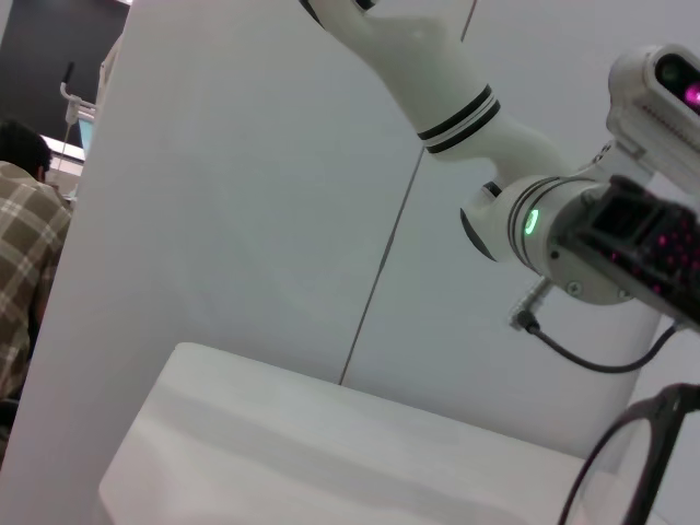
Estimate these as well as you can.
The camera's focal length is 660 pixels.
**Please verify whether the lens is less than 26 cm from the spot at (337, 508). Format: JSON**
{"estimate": false}

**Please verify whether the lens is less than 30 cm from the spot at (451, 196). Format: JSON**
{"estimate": false}

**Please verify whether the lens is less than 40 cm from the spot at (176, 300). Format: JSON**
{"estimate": false}

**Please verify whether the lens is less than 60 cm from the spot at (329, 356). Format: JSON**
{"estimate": false}

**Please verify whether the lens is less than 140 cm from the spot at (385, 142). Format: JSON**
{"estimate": true}

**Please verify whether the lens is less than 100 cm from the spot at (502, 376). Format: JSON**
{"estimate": true}

